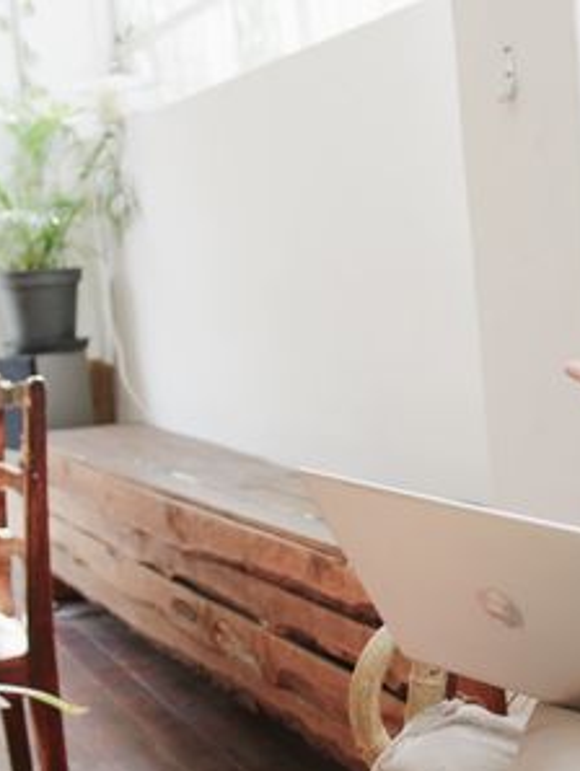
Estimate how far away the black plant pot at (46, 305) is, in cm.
551.6
